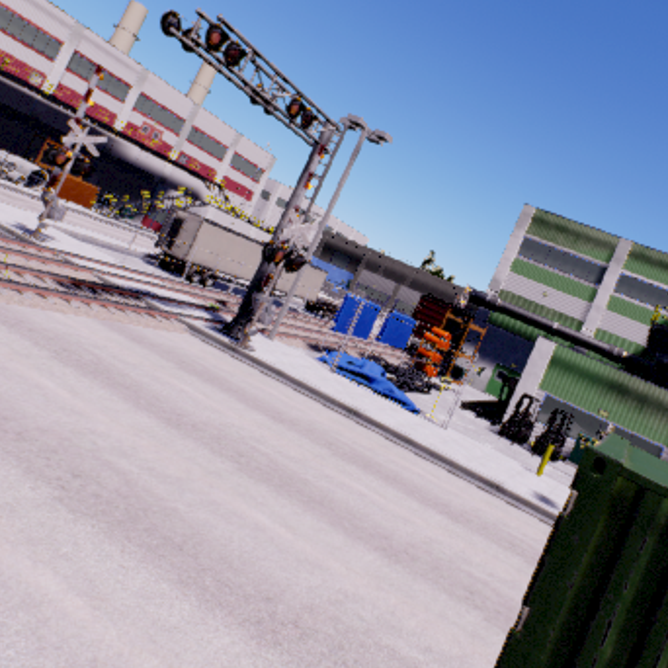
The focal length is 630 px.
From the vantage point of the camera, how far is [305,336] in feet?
104

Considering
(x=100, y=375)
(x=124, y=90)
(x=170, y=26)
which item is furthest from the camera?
(x=124, y=90)

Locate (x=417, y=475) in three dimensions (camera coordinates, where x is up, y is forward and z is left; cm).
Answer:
(-362, 1637, -227)

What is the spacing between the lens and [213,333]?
76.0 ft

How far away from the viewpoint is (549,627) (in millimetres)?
3064

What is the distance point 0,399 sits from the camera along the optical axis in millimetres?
11052

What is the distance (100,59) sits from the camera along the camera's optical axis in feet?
204

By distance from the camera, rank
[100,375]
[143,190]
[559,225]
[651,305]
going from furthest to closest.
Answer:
[143,190] > [559,225] > [651,305] > [100,375]

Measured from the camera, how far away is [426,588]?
1000 cm

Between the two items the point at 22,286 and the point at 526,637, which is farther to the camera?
the point at 22,286

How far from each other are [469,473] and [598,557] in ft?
51.5

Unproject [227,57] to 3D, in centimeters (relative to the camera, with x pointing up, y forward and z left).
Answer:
(762, 1738, 278)

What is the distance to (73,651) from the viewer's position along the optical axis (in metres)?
6.19

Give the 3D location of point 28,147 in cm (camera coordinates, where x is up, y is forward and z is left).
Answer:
(1700, 6074, 2653)

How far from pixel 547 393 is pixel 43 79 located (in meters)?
48.9

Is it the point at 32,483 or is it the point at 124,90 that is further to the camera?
the point at 124,90

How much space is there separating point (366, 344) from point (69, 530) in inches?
1415

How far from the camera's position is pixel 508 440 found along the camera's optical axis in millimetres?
28265

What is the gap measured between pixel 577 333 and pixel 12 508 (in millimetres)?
41624

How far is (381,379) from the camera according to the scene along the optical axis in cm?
2675

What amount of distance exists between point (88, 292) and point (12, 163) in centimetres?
3502

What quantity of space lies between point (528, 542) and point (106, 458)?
9409 millimetres

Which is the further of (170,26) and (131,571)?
(170,26)
